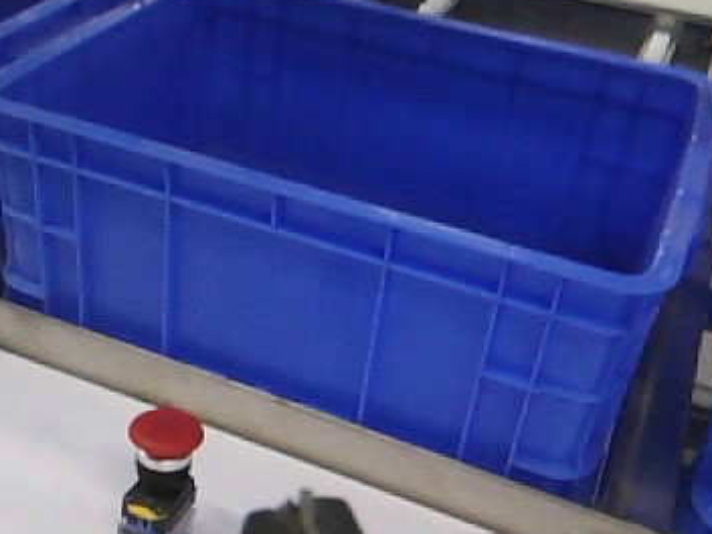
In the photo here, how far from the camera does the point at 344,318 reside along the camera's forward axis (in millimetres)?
578

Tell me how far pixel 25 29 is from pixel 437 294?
370 mm

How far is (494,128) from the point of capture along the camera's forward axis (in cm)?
81.1

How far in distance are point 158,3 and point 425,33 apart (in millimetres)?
210

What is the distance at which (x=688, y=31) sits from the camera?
1373 mm

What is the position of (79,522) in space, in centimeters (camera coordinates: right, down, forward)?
(-15.1, 14.0, 53.3)

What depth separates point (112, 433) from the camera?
2.008ft

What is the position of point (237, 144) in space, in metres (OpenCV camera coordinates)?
(-0.107, -0.110, 0.895)

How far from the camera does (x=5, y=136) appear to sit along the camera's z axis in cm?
60.1

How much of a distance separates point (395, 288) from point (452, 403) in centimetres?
8.0

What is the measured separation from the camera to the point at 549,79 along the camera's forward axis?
2.563ft

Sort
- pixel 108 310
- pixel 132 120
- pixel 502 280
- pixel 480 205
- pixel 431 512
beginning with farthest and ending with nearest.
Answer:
pixel 480 205, pixel 132 120, pixel 108 310, pixel 431 512, pixel 502 280

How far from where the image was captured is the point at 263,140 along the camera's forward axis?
887 millimetres

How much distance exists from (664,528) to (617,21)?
0.988 metres

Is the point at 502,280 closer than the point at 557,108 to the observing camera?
Yes

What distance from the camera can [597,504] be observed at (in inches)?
22.66

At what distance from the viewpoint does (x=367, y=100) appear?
0.837m

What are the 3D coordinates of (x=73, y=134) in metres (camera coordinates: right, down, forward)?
(-0.164, -0.077, 0.575)

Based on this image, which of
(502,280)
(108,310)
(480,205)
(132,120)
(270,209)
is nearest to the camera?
(502,280)

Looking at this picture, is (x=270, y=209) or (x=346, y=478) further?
(x=346, y=478)

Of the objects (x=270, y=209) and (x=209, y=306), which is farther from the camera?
(x=209, y=306)

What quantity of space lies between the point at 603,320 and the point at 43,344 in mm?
370

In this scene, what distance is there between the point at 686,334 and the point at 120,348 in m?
0.399
